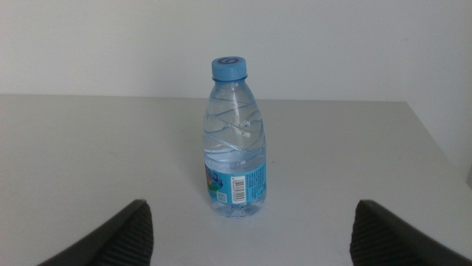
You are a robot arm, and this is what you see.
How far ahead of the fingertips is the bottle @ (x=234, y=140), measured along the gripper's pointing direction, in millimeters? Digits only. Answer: 196
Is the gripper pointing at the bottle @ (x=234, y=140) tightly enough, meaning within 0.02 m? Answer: No
